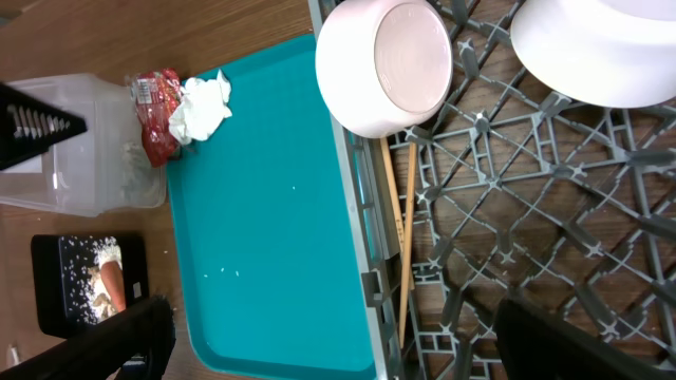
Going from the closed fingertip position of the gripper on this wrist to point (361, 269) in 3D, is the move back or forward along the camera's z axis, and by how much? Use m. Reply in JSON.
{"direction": "forward", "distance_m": 0.189}

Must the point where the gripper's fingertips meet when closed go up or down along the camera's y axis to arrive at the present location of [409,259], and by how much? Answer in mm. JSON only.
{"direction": "down", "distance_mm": 34}

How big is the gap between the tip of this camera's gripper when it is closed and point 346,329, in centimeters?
33.3

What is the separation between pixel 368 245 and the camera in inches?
11.32

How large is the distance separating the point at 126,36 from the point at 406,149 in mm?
502

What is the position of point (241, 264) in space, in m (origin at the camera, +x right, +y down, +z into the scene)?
(-0.127, 0.104, 0.466)

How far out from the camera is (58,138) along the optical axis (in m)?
0.307

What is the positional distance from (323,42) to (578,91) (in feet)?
0.581

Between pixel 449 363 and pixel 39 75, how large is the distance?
0.868 metres

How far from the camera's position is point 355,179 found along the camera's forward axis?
28.8 cm

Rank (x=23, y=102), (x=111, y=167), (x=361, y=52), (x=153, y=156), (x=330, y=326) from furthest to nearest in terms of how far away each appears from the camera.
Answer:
1. (x=153, y=156)
2. (x=111, y=167)
3. (x=330, y=326)
4. (x=23, y=102)
5. (x=361, y=52)

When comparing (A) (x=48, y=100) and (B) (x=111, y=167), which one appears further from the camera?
(A) (x=48, y=100)

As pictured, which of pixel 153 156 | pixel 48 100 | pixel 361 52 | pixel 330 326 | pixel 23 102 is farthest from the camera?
pixel 48 100

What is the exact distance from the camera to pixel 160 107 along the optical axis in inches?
18.51

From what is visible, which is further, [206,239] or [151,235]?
[151,235]

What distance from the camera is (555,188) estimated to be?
0.994ft

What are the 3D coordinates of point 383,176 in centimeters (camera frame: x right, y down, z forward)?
(4.9, -1.2, 34.3)

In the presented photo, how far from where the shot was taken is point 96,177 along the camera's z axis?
1.413 feet

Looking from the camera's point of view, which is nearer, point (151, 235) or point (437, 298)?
point (437, 298)

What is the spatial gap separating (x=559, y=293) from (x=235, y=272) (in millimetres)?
378

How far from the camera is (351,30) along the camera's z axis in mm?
243

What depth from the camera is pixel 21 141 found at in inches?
10.90

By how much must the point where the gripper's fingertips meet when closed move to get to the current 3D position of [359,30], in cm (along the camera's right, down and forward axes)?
(1.8, -14.6, 14.4)

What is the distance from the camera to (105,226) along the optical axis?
60.0 cm

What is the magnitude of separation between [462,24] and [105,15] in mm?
581

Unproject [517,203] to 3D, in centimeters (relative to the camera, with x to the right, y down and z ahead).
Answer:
(16.8, 1.4, 31.5)

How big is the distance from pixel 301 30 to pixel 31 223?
720 millimetres
